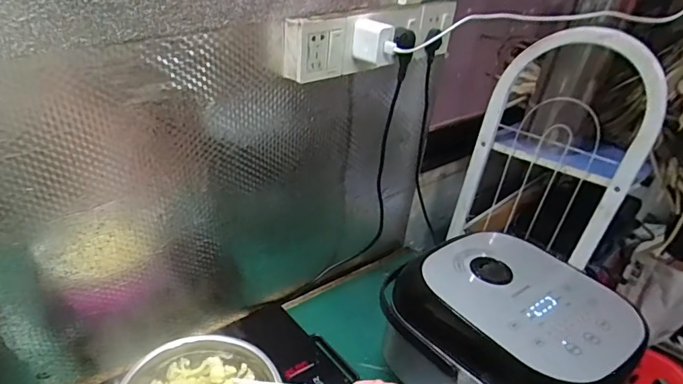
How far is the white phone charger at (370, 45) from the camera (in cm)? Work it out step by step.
Endpoints: (373, 20), (373, 64)
True size ≈ 7.0 cm
Size in the image = 64 - 20 = 44 px
Focal length ≈ 450 px
Distance from the camera = focal length * true size / size in the image = 450 * 7.0 / 44 = 71.6 cm
